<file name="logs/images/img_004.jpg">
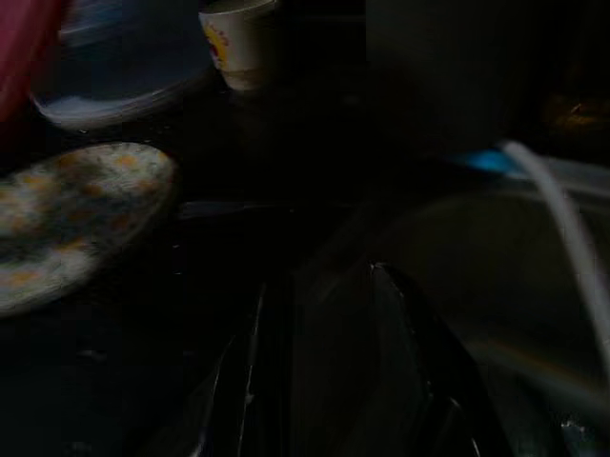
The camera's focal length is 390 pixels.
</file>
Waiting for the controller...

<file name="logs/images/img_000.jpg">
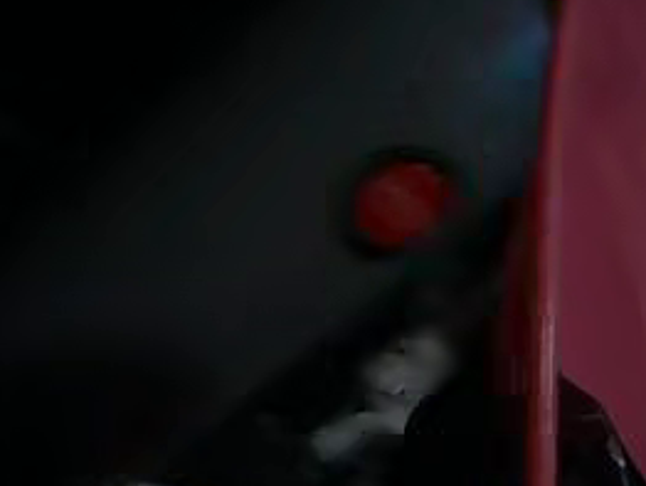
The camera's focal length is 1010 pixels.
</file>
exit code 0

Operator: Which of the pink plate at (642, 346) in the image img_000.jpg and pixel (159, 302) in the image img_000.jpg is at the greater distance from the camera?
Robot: Pixel (159, 302) in the image img_000.jpg
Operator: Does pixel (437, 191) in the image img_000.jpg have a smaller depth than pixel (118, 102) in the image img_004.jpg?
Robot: Yes
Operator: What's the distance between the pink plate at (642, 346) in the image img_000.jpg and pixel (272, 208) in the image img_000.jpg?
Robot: 7.5 inches
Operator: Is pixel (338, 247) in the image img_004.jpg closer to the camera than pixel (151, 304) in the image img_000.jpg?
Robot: Yes
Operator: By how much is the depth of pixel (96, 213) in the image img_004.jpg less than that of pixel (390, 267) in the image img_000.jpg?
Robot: 2.7 inches
